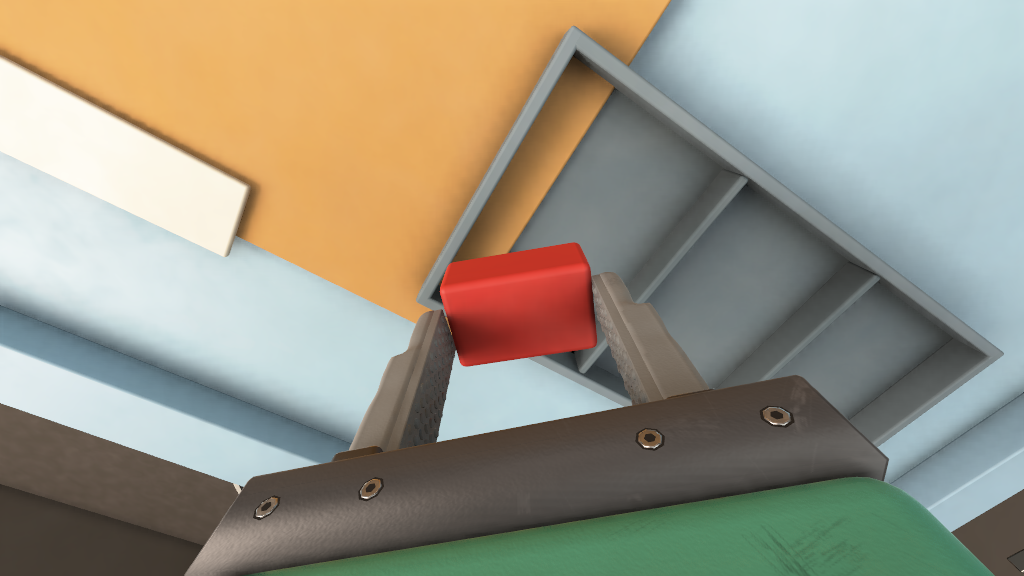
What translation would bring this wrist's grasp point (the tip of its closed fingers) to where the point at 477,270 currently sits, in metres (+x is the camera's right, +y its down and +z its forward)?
(-0.018, -0.017, -0.002)

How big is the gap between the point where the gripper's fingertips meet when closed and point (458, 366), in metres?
0.175

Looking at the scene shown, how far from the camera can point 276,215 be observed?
25.6 cm

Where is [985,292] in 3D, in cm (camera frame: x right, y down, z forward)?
(36.0, 0.3, 30.1)

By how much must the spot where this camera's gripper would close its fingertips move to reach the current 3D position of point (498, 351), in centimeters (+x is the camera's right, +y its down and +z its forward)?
(-0.9, 1.6, 0.2)

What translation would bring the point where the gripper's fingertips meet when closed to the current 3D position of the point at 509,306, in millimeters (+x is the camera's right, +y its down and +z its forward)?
(-5, -3, -7)

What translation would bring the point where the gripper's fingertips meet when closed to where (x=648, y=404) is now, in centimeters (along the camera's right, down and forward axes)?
(2.2, 1.1, -9.0)

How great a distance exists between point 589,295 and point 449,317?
0.057 m

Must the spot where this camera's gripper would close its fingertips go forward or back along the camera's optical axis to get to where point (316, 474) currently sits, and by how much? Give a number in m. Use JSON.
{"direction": "back", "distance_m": 0.086}

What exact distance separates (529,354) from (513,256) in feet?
0.139

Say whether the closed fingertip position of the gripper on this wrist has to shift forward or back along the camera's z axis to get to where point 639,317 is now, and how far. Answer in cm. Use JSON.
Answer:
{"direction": "back", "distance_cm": 4.3}

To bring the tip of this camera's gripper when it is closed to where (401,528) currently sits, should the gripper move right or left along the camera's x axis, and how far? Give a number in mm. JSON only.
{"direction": "left", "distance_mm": 21}

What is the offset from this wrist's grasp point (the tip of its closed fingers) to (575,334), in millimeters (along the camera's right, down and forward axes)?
(23, 9, -1)

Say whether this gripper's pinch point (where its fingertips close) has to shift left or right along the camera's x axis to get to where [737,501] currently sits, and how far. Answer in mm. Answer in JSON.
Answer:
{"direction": "right", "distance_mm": 28}

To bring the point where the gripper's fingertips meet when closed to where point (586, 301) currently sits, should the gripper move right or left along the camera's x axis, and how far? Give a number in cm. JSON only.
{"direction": "right", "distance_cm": 2.6}

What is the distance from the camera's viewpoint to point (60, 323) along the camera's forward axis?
302mm

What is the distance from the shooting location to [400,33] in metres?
0.214

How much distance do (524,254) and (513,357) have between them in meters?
0.044

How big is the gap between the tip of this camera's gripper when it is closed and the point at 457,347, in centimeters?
3.0

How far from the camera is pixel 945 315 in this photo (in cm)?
26.9
